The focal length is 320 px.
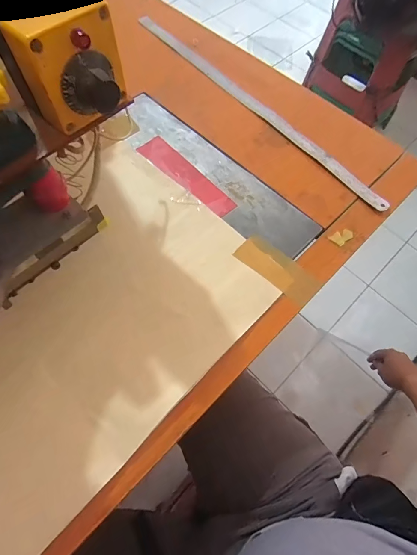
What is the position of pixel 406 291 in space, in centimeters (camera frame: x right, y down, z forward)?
(94.3, 6.6, 152.3)

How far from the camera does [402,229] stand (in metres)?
1.477

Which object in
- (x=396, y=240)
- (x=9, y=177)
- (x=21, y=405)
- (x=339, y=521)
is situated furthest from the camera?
(x=396, y=240)

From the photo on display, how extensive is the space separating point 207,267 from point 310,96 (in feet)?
1.245

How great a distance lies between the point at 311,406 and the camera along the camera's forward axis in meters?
1.165

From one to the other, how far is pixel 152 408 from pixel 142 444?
0.035 meters

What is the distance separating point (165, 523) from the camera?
0.504m

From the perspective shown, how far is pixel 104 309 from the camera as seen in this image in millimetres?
398

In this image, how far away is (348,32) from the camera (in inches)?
51.82

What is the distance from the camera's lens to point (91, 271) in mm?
418

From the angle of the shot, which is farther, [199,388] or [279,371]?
[279,371]

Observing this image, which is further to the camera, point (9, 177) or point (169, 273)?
point (169, 273)

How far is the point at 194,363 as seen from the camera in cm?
37.1

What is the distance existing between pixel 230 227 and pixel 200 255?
63mm

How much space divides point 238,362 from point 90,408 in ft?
0.557

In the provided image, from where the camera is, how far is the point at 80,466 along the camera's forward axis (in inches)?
12.72

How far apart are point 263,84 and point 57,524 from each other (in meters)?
0.685

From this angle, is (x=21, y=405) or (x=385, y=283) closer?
(x=21, y=405)

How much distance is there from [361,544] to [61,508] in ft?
1.071

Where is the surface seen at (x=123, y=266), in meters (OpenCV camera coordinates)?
(-0.111, -0.014, 0.418)

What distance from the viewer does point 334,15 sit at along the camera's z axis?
1.360 metres

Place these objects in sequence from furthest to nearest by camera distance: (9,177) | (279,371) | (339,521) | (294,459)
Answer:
(279,371), (294,459), (339,521), (9,177)

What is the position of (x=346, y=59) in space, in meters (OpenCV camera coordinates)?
(0.753, -1.192, 1.748)
